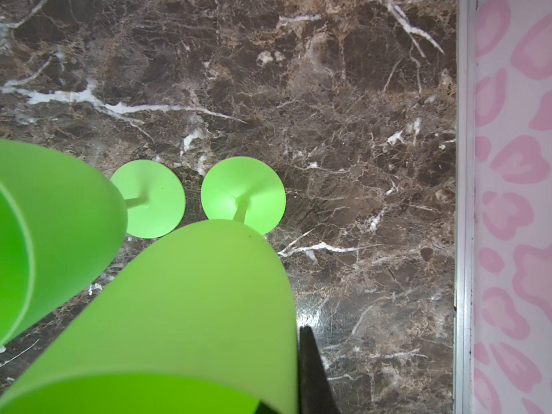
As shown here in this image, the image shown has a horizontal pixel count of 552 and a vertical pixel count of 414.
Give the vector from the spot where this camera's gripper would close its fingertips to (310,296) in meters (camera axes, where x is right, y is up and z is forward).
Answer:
(0.035, -0.047, 0.175)

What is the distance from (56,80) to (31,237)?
224 mm

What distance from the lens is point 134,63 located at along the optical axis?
0.23 m

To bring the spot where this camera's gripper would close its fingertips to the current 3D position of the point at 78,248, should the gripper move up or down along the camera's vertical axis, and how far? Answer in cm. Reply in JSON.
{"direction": "up", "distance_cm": 3.4}

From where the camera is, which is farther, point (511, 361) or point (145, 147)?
point (511, 361)

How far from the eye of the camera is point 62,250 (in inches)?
3.84

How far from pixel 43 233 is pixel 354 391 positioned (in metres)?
0.34

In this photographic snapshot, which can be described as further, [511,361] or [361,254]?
[511,361]

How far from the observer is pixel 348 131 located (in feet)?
0.81

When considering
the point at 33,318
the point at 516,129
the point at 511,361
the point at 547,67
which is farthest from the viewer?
the point at 511,361

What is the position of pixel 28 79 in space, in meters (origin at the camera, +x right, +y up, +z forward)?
(-0.224, 0.109, 0.231)

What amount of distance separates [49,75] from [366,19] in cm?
30.8

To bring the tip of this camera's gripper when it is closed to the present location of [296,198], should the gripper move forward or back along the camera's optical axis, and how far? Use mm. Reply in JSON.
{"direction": "forward", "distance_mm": 159}

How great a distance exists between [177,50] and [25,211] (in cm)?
20.5

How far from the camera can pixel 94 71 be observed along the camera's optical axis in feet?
0.76

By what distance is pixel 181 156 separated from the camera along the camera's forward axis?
9.61 inches

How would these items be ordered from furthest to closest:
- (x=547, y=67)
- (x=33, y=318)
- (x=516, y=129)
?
(x=516, y=129)
(x=547, y=67)
(x=33, y=318)

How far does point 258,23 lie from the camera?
0.756ft

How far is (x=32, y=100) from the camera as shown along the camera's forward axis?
23.4 centimetres

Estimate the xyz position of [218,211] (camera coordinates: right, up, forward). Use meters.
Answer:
(-0.055, -0.004, 0.231)

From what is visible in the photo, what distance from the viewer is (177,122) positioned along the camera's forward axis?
9.43 inches

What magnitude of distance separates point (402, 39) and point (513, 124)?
168 mm

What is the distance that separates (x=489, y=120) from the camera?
28.2cm

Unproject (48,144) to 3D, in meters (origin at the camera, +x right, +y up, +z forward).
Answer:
(-0.215, 0.055, 0.239)

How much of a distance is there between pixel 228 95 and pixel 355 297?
254mm

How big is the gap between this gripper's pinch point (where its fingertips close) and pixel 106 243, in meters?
0.10

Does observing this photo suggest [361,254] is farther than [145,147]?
Yes
